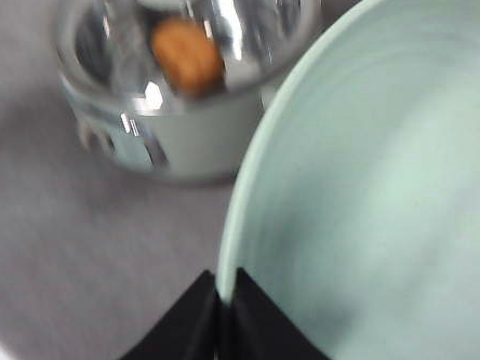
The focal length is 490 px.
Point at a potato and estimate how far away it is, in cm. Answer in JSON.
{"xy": [187, 56], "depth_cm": 44.1}
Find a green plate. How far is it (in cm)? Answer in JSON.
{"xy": [408, 225], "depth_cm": 17.1}
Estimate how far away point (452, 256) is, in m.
0.176
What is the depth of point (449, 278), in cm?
17.5
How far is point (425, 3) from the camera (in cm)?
14.8
